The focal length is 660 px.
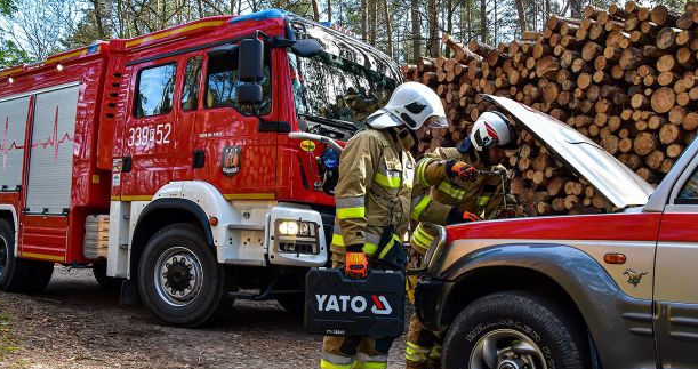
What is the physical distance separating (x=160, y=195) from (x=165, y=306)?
3.46 ft

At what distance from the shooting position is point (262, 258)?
223 inches

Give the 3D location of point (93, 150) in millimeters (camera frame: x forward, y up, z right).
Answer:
(7122, 370, -2763)

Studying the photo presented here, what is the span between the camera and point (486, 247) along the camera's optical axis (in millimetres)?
3461

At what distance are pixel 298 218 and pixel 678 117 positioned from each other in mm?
3377

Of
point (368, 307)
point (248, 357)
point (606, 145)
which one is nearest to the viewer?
point (368, 307)

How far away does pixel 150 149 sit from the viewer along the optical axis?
657cm

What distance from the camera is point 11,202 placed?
8.43 m

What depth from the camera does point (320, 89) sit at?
601cm

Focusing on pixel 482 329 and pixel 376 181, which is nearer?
pixel 482 329

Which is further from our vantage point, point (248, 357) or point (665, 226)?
point (248, 357)

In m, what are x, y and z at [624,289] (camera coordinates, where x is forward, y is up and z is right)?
(2.86, -0.46, 1.19)

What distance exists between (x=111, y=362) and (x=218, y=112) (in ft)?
7.78

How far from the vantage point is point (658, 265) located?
2.77 meters

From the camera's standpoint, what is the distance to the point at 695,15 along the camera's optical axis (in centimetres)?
567

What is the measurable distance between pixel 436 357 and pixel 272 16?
330 centimetres

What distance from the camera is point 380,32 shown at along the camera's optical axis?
24.1 meters

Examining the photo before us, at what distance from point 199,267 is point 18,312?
2.02 meters

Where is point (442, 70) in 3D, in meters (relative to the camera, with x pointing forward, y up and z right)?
(7.91, 1.37, 1.12)

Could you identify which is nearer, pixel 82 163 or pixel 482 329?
pixel 482 329

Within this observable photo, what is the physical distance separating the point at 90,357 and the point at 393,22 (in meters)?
24.5

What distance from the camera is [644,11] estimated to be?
19.8 ft

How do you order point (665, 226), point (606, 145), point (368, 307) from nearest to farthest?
1. point (665, 226)
2. point (368, 307)
3. point (606, 145)
